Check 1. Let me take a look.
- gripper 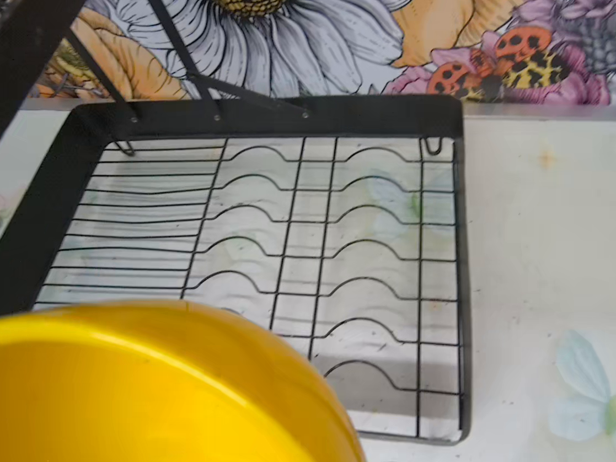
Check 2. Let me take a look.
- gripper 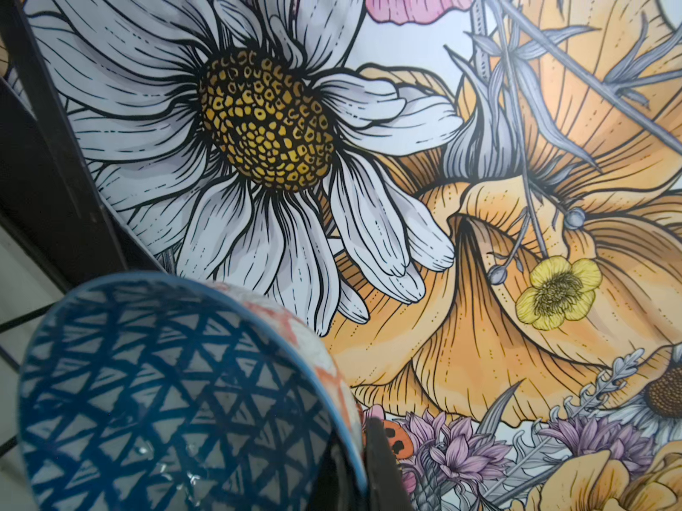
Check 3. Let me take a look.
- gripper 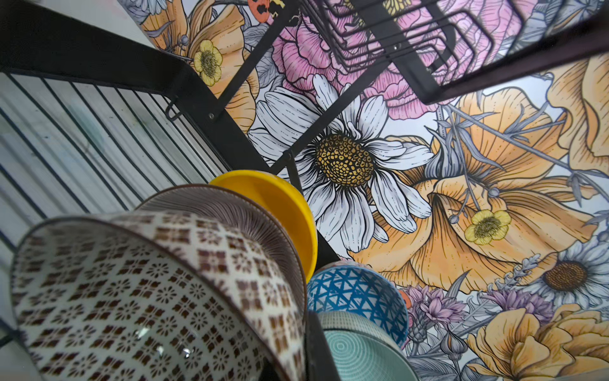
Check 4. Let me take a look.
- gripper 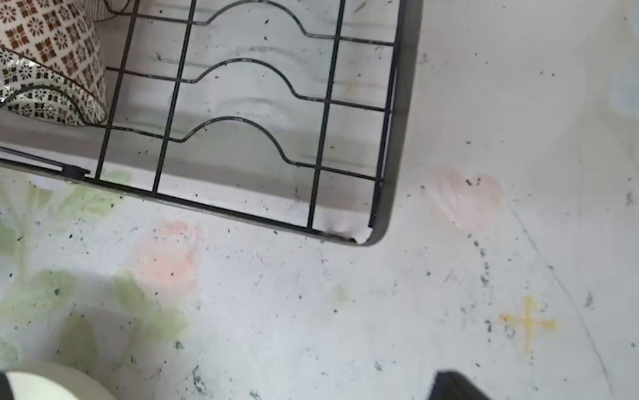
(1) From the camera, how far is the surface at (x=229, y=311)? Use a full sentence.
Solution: From where the picture was taken, the surface at (x=229, y=311) is about 26 cm away.
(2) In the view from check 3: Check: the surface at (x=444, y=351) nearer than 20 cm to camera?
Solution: no
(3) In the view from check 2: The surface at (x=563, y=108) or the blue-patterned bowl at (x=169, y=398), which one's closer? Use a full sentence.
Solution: Measured from the camera, the closer of the blue-patterned bowl at (x=169, y=398) and the surface at (x=563, y=108) is the blue-patterned bowl at (x=169, y=398).
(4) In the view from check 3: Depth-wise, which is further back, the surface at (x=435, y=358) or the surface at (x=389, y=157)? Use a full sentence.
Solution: Between the surface at (x=389, y=157) and the surface at (x=435, y=358), the one that lies farther from the camera is the surface at (x=435, y=358).
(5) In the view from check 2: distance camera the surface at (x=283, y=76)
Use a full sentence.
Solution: The image puts the surface at (x=283, y=76) at a depth of 21 cm.
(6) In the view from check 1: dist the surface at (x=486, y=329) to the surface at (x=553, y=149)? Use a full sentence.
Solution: Measured in 3D, the distance from the surface at (x=486, y=329) to the surface at (x=553, y=149) is 21 cm.
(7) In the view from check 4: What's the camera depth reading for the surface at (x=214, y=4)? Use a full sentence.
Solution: The surface at (x=214, y=4) appears at a camera distance of 27 cm.
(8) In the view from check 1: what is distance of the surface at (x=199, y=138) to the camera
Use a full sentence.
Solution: The surface at (x=199, y=138) has a depth from the camera of 46 cm.
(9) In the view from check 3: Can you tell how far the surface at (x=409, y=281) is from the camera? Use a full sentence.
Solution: The camera's distance to the surface at (x=409, y=281) comes out to 41 cm.
